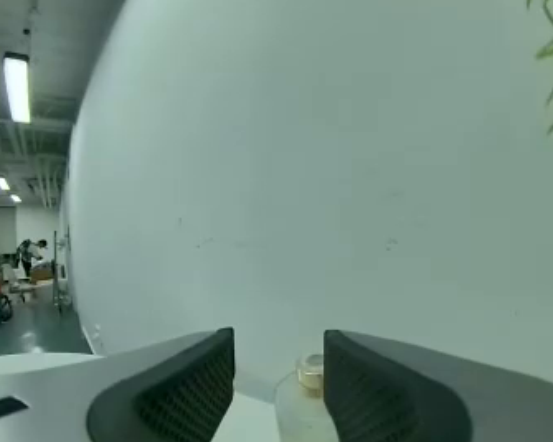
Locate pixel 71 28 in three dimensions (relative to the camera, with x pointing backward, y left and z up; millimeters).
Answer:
(-1524, 1930, 1764)

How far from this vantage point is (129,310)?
689mm

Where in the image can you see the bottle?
(309,427)

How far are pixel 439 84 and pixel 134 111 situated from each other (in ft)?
2.506

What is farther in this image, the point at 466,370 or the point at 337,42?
the point at 337,42

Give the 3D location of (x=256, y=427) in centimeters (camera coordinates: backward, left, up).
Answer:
(-21.4, 2.0, -21.1)

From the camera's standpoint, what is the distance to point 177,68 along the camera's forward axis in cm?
43.2

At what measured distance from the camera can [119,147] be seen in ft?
2.446

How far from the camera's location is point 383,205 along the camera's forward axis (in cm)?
18.0

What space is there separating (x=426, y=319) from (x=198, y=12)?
588 millimetres

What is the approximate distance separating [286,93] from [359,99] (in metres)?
0.086

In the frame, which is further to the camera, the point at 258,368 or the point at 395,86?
the point at 258,368

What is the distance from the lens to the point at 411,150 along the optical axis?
16.2 cm

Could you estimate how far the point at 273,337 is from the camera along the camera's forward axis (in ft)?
0.877

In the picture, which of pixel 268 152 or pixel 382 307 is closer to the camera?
pixel 382 307

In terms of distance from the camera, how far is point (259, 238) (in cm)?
27.6

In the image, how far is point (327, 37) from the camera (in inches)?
7.87

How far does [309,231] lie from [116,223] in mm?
786
